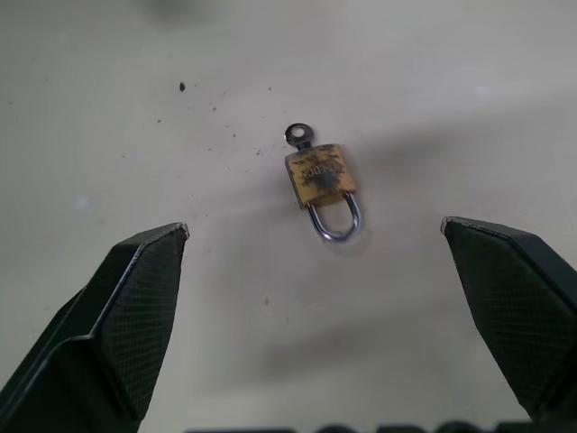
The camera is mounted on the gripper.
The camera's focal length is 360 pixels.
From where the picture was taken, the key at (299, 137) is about 0.156m away.
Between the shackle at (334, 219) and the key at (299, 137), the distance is 0.041m.
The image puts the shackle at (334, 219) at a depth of 0.143m.
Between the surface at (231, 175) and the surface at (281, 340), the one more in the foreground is the surface at (281, 340).
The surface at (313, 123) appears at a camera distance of 0.160m.
